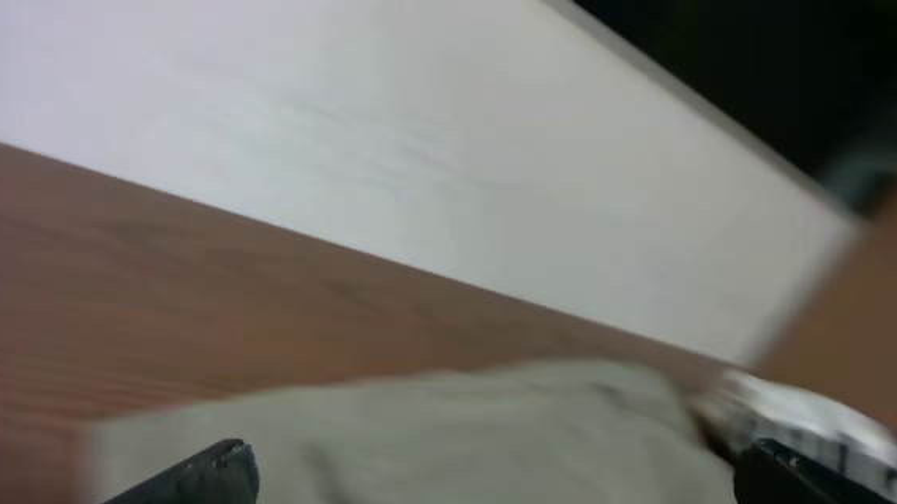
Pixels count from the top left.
The gripper needs to line up with the cloth at pixel [406, 503]; what side-to-side move does that take? No need to be exact.
Left: 2 in.
How far must you still advance to be level with the cloth at pixel [406, 503]? No need to be exact.
About 6 in.
